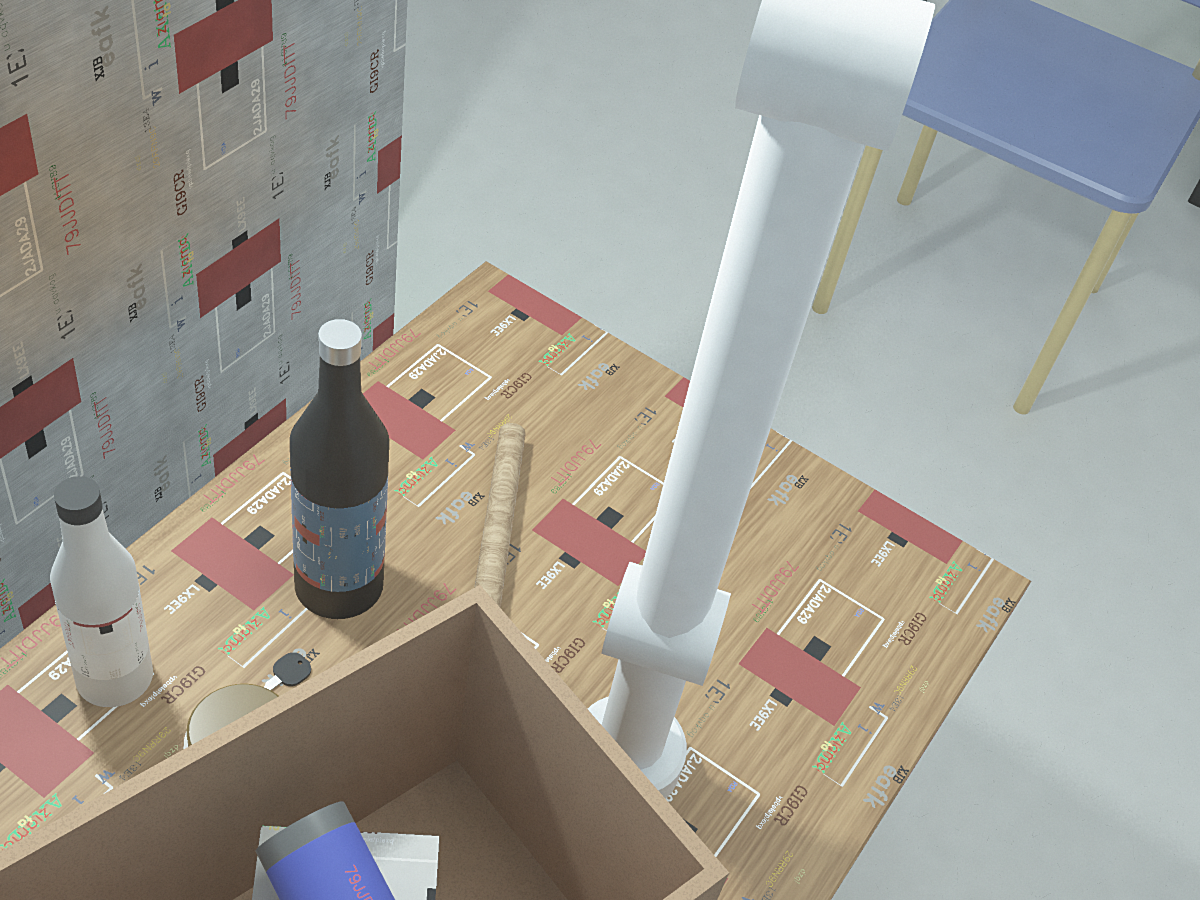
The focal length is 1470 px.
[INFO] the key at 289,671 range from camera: 120.4 centimeters
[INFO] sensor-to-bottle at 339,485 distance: 111.5 centimeters
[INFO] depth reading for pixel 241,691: 105.5 centimeters
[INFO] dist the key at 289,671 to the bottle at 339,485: 18.7 centimeters
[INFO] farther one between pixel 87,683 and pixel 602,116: pixel 602,116
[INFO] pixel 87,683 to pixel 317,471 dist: 25.0 centimeters
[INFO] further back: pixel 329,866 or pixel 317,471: pixel 317,471
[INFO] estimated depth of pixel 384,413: 140.7 centimeters
